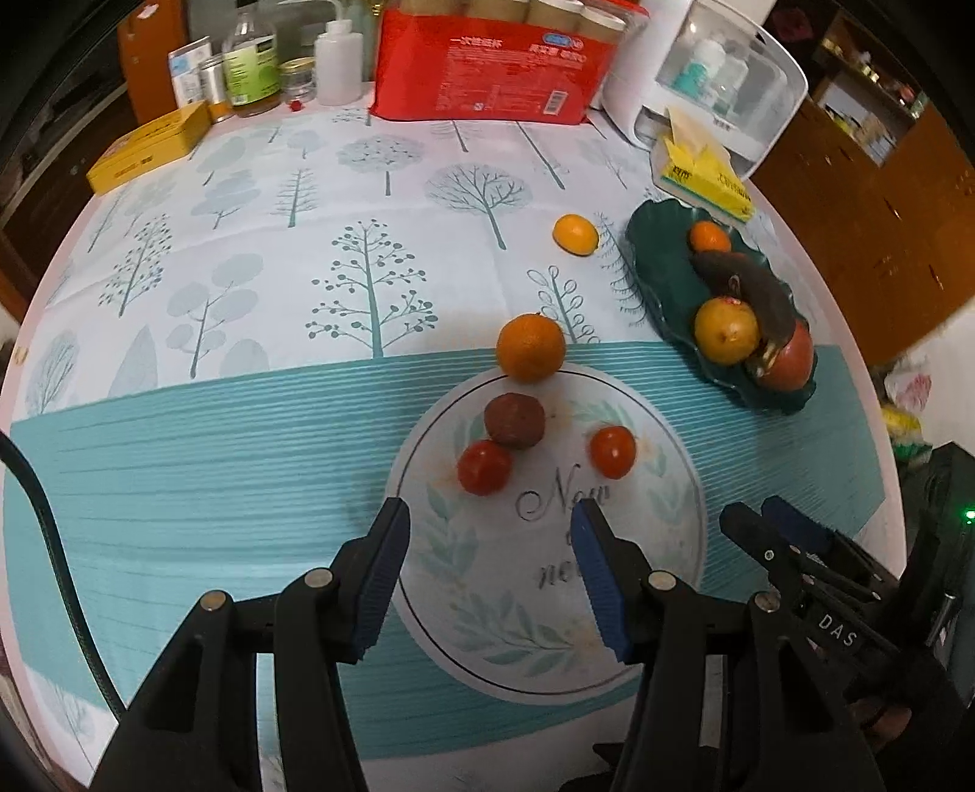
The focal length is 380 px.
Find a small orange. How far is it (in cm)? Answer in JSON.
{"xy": [574, 235], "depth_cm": 25.9}
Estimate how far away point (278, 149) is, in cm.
28.2
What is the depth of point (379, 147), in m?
0.299
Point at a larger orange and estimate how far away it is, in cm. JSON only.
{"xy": [531, 348], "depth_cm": 19.5}
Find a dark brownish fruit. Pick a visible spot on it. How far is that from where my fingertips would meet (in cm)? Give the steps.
Where the fingertips would meet: at (484, 511), depth ≈ 13.1 cm
Dark brownish fruit: at (514, 421), depth ≈ 18.4 cm
Ahead = object depth − fingertip depth = 18.4 − 13.1 = 5.3 cm
Right of the fingertips ≈ 1.4 cm
Down from the fingertips ≈ -3.1 cm
Straight-line distance = √(ahead² + right² + down²) = √(5.3² + 1.4² + (-3.1)²) = 6.3 cm
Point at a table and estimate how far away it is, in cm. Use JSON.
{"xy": [183, 427], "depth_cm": 17.4}
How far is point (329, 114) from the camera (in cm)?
32.2
